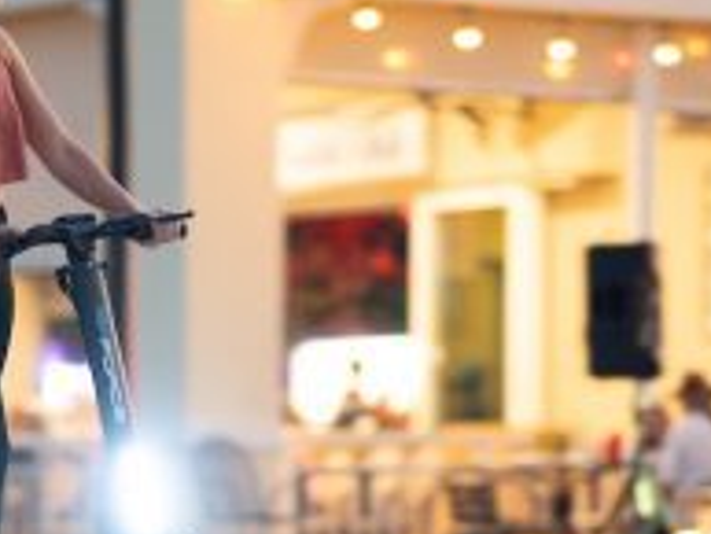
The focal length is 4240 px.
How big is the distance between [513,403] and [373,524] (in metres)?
2.80

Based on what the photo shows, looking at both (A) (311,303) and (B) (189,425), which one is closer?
(B) (189,425)

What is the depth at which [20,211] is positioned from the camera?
26.6 meters

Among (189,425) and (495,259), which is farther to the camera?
(495,259)

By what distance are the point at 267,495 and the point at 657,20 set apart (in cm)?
399

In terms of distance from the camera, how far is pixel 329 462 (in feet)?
87.4

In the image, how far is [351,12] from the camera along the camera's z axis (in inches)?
1018

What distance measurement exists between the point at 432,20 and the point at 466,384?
422cm

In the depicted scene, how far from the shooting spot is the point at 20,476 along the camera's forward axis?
26.4 metres

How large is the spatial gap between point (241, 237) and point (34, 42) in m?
2.12

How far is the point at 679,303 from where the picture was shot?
2860cm

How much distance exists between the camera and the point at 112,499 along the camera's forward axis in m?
9.36

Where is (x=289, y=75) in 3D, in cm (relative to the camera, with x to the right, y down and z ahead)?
(-40, -115, 2557)

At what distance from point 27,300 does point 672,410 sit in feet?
14.3

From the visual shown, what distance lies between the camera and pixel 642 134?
26807mm

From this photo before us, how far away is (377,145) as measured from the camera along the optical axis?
2924cm

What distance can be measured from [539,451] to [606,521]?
4653mm

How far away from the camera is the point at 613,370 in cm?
2370

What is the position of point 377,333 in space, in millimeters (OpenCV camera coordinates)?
(154, 463, 29596)

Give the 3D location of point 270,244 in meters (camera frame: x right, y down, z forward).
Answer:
(-0.51, -0.13, 25.43)
